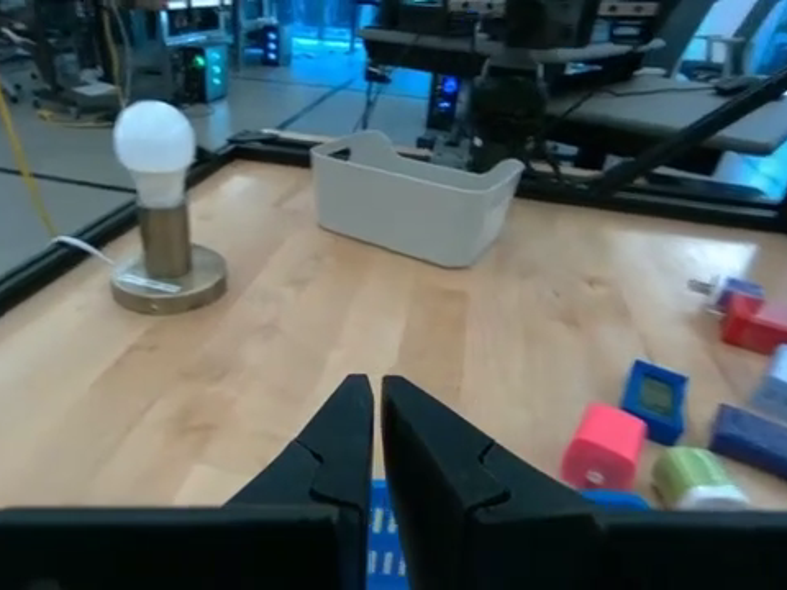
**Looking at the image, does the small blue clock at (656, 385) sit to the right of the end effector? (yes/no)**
Yes

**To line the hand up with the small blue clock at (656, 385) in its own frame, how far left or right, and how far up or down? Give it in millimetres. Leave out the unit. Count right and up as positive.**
(216, -123)

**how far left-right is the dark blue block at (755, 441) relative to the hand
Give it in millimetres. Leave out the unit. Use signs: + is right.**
245

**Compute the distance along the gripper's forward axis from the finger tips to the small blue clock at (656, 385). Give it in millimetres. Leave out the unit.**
223

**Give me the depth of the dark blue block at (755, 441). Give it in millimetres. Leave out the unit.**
312

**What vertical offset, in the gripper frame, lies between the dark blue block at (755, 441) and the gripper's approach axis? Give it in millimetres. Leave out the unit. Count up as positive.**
-130

